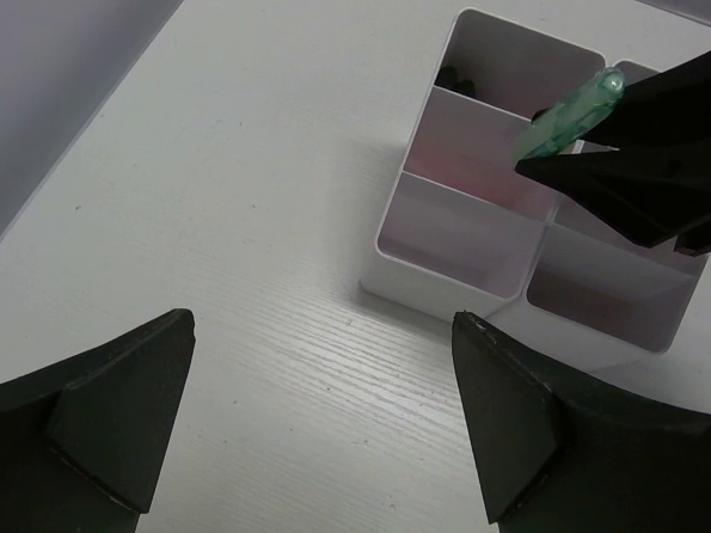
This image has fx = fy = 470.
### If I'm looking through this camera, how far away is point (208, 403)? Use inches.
Around 12.1 inches.

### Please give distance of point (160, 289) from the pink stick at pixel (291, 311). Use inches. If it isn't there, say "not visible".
not visible

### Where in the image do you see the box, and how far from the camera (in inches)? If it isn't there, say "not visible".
(454, 233), 12.8 inches

